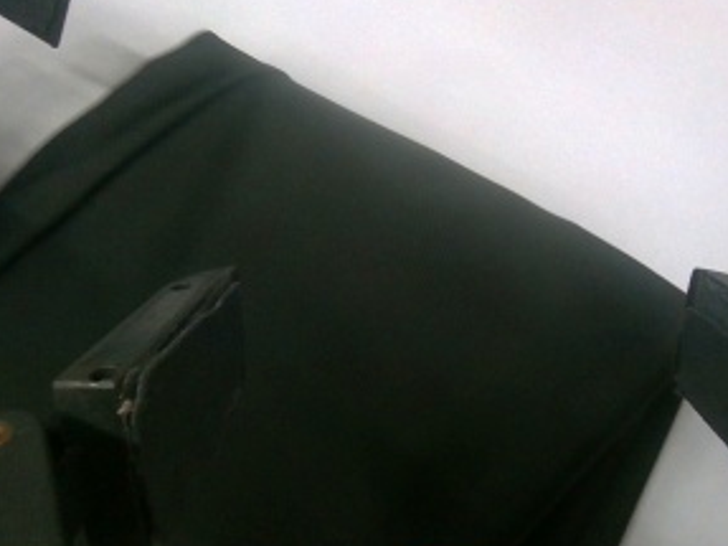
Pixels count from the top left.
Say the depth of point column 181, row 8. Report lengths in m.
Roughly 0.270 m.
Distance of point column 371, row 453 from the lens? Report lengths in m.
Somewhere near 0.137 m.
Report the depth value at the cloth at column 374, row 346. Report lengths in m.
The cloth at column 374, row 346 sits about 0.157 m away.
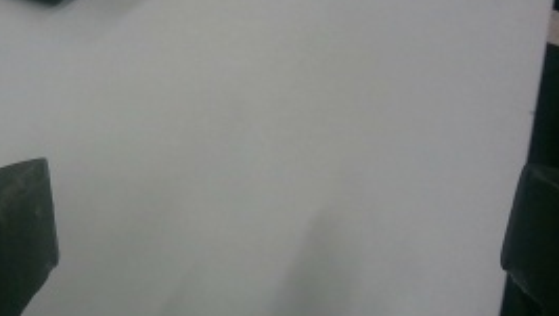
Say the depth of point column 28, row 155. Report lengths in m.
Roughly 0.150 m.
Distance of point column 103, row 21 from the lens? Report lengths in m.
Somewhere near 0.194 m.
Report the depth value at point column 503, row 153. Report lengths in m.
Point column 503, row 153 sits about 0.219 m away.
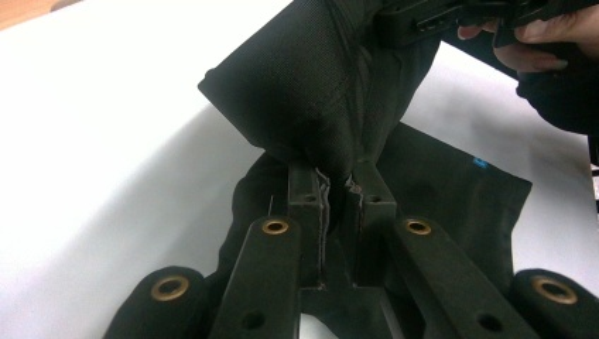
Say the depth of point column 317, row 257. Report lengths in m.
Roughly 0.081 m.
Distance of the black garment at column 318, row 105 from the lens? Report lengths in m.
Somewhere near 0.091 m.
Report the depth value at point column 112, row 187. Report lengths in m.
Point column 112, row 187 sits about 0.183 m away.
